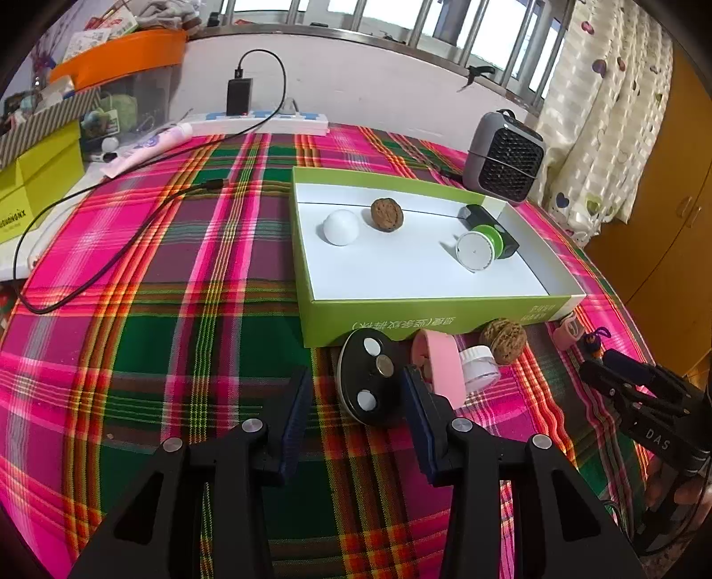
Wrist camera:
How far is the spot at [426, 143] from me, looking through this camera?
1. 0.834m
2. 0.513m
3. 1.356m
2
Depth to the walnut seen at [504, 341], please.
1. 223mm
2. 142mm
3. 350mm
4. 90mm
2
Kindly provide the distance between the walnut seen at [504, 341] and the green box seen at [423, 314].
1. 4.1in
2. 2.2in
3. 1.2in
2
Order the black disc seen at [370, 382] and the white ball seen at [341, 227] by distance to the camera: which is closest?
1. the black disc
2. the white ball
1
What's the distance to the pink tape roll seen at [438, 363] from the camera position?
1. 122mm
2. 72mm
1
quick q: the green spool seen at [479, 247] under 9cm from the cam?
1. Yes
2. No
2
